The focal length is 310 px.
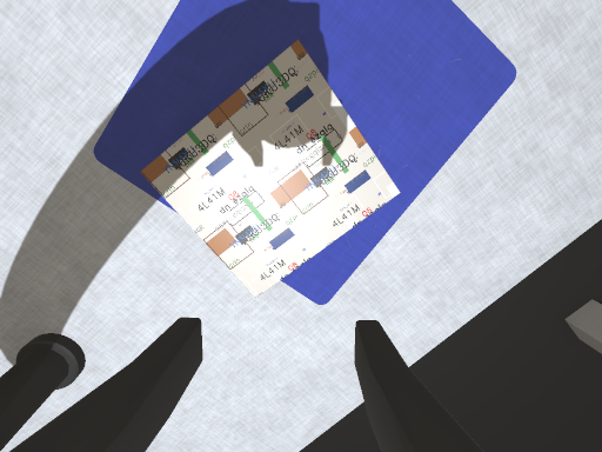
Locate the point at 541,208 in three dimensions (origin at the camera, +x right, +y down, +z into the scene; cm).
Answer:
(37.2, -2.6, 48.2)

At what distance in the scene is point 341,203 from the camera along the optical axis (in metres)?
0.38

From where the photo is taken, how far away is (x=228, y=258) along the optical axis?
387mm

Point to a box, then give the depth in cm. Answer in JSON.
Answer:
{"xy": [273, 173], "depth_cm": 36.2}

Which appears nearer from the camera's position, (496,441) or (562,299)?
(562,299)

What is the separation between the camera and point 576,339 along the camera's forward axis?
1352 millimetres

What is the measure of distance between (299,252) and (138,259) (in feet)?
0.82

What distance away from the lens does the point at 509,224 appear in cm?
48.6

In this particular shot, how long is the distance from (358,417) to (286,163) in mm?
1410

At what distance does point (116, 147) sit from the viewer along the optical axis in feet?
1.37

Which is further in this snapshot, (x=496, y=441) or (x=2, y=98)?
(x=496, y=441)

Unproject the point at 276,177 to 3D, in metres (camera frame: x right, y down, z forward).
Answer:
(-0.028, -0.057, 0.364)

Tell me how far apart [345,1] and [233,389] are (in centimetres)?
60.2

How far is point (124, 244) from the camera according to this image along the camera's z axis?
0.46 m

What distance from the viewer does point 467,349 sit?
132.8cm

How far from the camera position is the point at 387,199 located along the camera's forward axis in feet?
1.25

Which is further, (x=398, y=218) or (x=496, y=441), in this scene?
(x=496, y=441)

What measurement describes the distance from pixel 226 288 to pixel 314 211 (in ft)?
0.67
